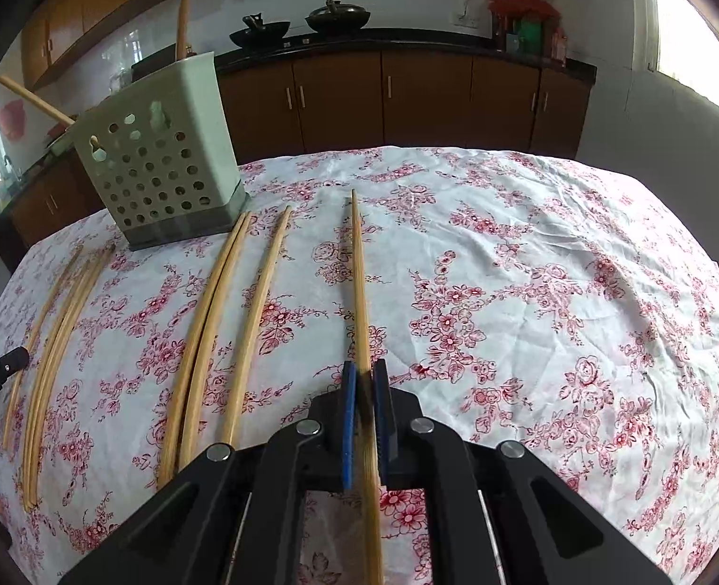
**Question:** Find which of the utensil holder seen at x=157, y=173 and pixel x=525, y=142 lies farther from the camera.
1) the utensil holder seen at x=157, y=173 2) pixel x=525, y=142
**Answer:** 2) pixel x=525, y=142

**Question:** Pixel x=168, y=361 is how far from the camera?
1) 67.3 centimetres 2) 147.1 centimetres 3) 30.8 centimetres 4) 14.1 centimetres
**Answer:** 4) 14.1 centimetres

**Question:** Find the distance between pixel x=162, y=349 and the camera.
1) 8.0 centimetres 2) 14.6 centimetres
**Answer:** 2) 14.6 centimetres

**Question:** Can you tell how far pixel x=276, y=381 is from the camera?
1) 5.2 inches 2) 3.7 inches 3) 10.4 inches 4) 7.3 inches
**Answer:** 1) 5.2 inches

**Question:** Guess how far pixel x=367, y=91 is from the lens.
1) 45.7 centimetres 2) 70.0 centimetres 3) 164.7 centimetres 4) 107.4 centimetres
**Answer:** 4) 107.4 centimetres

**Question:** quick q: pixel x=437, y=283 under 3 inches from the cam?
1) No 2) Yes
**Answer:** 1) No

